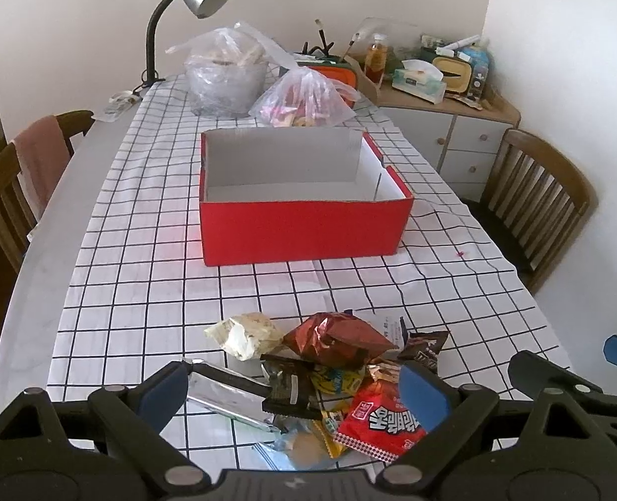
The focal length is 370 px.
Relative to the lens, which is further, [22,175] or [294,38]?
[294,38]

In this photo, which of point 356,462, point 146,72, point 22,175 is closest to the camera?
point 356,462

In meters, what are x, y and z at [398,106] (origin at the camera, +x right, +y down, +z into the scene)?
(0.265, -0.428, 1.019)

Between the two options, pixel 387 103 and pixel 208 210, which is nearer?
pixel 208 210

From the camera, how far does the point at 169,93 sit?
0.917 meters

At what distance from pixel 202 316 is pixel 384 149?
576 mm

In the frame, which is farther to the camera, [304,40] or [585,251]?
[304,40]

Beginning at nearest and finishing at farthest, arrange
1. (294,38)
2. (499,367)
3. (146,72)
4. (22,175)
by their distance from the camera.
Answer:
(499,367)
(22,175)
(146,72)
(294,38)

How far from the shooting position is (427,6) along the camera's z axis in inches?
43.57

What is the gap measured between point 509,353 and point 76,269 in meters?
0.601

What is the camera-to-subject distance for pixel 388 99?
103.8 cm

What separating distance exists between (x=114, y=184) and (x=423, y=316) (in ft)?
1.828

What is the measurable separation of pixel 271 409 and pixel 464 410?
0.251 m

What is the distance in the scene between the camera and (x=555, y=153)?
0.975 m

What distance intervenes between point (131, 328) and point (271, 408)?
0.203 m

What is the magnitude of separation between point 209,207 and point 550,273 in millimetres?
1177

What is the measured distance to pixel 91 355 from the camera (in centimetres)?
35.7

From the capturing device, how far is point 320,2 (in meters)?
1.037

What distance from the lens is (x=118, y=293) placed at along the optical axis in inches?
16.87

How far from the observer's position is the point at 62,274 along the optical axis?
17.24 inches

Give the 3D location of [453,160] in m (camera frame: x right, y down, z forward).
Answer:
(0.499, -0.315, 1.194)

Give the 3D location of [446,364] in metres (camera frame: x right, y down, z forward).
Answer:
(0.166, 0.133, 0.407)

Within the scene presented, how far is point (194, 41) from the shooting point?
772 millimetres
